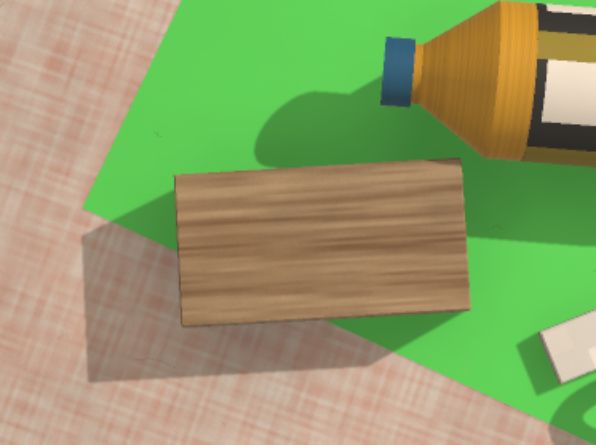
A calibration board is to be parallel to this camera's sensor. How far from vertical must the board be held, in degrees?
approximately 85 degrees
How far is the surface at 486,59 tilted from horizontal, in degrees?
approximately 35 degrees
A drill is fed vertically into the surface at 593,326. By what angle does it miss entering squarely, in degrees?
approximately 0 degrees
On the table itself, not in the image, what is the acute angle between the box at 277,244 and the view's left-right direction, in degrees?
approximately 3 degrees
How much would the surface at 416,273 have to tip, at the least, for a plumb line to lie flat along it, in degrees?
approximately 90 degrees
